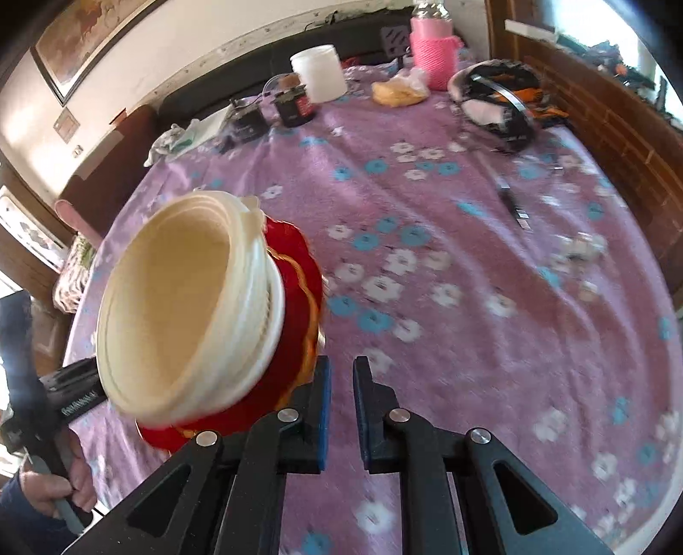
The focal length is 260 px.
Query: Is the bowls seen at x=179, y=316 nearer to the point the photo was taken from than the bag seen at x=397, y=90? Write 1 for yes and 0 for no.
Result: 1
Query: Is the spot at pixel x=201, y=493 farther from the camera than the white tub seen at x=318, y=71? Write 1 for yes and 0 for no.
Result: 0
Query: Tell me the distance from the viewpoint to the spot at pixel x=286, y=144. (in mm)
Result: 350
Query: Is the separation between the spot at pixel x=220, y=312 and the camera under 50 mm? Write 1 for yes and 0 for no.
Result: 0
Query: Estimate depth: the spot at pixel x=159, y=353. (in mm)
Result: 142
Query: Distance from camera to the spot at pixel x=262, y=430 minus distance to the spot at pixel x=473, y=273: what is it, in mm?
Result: -120
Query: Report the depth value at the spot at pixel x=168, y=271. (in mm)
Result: 173
